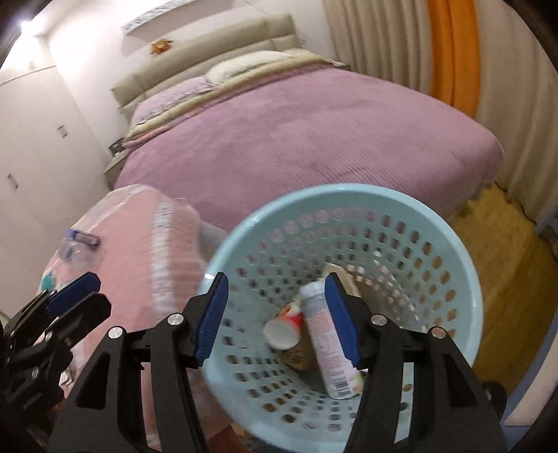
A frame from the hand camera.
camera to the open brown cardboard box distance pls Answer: I don't see any open brown cardboard box in this image.
